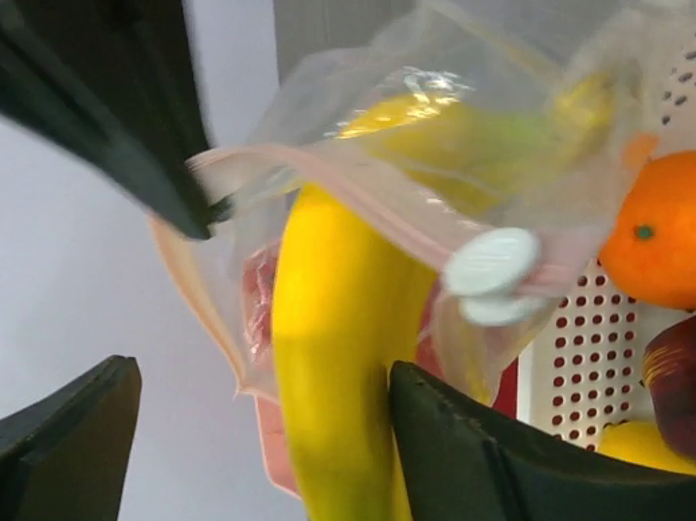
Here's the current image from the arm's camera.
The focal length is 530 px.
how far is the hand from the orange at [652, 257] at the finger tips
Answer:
8.0 inches
